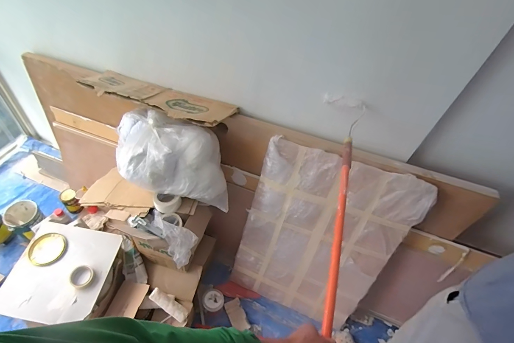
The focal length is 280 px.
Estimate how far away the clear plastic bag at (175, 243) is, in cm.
113.9
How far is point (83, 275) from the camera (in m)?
1.155
